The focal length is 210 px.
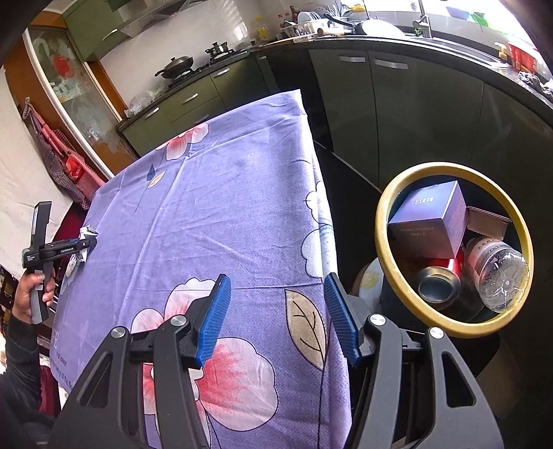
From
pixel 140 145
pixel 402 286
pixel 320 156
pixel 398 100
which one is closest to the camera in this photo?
pixel 402 286

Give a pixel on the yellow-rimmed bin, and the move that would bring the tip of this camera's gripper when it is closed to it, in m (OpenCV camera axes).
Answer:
[382, 221], offset (0.116, -0.043, 0.080)

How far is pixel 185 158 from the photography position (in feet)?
1.213

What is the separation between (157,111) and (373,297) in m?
1.869

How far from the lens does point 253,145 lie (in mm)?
301

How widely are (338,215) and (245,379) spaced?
956 millimetres

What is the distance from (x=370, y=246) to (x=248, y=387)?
33.23 inches

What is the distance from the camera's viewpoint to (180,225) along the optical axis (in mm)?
248

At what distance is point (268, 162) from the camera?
0.854ft

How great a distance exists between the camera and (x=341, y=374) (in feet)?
0.328

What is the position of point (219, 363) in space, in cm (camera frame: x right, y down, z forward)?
(-4.1, 10.3, 13.4)

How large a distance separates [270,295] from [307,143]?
180mm

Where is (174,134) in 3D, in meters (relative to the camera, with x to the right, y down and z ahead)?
(-0.849, -0.803, 1.556)

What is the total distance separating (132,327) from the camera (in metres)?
0.178

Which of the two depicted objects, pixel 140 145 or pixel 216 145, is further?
pixel 140 145

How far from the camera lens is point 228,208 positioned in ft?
0.769

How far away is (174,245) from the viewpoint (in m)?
0.230
